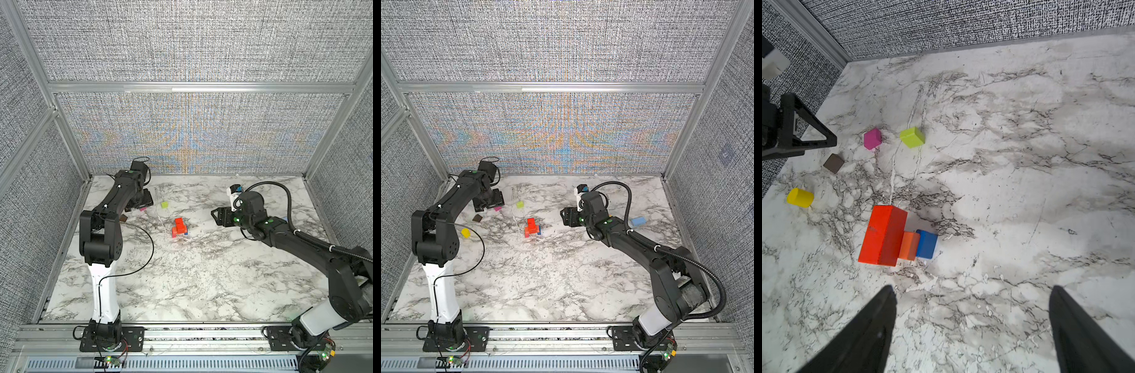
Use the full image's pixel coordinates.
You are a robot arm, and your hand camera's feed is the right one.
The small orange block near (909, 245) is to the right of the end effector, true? no
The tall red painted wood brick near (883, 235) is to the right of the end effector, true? no
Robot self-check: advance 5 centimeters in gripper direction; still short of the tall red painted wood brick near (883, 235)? yes
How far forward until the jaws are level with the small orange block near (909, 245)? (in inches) The approach-axis offset between the TCP and the small orange block near (909, 245) is 4.8 inches.
